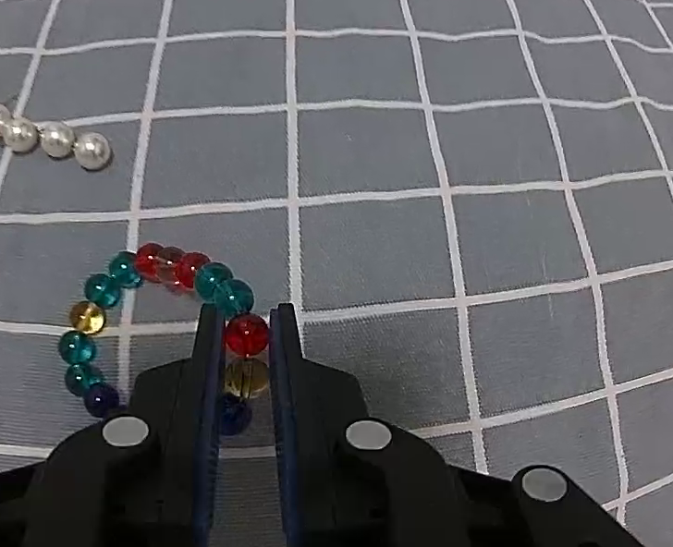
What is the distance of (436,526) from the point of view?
0.06 metres

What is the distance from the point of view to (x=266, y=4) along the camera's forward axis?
20.8cm

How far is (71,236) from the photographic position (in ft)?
0.53

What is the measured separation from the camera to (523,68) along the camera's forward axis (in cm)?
21.2

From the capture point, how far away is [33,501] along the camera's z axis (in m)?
0.06

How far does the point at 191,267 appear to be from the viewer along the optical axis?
0.525 ft

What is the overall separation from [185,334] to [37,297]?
0.05 metres

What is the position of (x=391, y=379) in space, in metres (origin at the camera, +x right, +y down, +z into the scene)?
(0.016, 0.030, 0.160)

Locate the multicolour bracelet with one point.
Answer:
(137,322)

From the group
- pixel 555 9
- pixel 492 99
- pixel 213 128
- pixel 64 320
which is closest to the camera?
pixel 64 320

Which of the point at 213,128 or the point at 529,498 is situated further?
the point at 213,128

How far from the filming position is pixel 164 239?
0.17 metres

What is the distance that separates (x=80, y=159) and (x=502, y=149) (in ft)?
0.47

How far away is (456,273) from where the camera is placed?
0.17 metres

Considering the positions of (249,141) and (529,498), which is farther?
(249,141)

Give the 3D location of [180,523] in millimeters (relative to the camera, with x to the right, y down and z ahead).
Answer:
(-18, 32, 64)

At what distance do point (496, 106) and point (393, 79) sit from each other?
0.134 feet

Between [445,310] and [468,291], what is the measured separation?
0.01 metres
